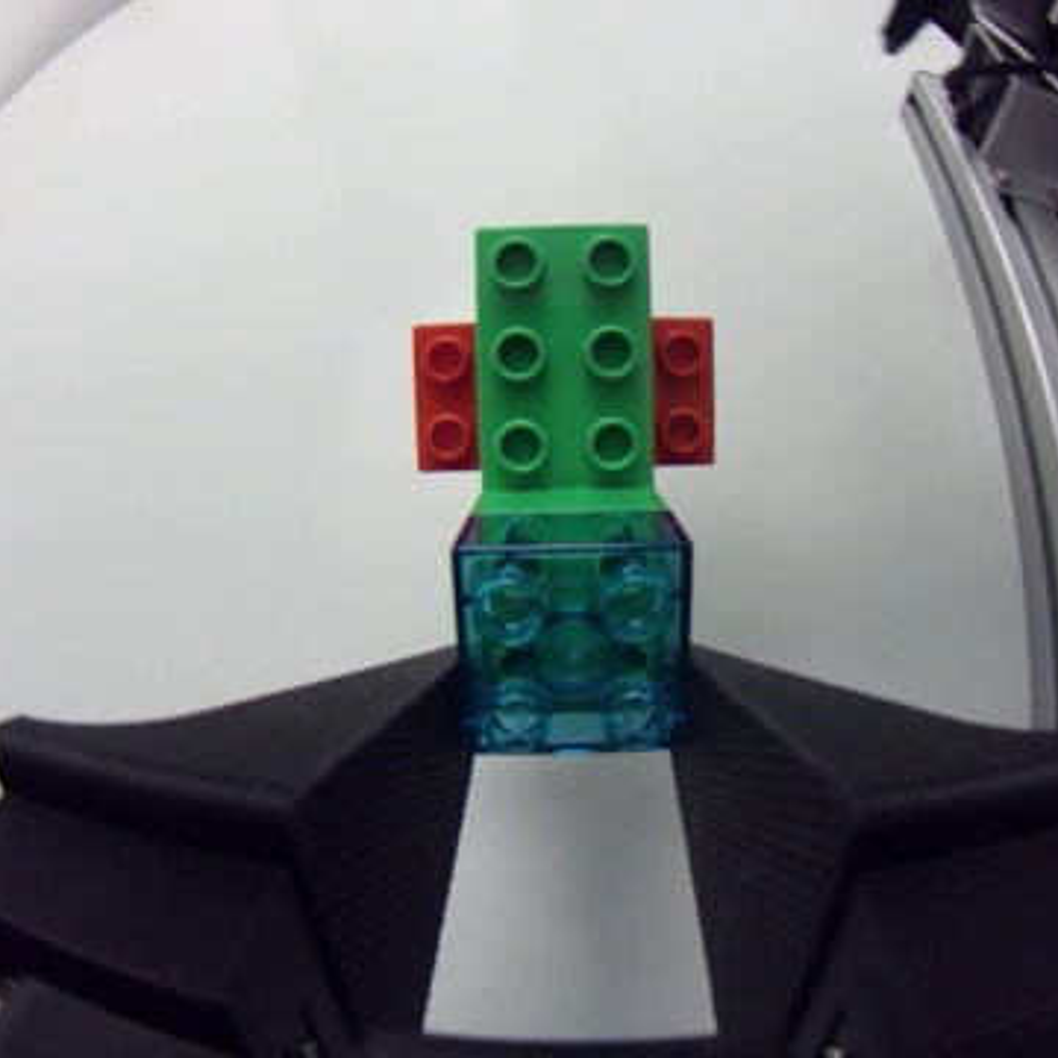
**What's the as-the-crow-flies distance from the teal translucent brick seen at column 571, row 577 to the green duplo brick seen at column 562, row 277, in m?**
0.053 m

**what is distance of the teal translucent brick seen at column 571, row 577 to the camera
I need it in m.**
0.094 m

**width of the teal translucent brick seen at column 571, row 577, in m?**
0.031 m

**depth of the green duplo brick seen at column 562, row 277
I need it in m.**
0.114 m

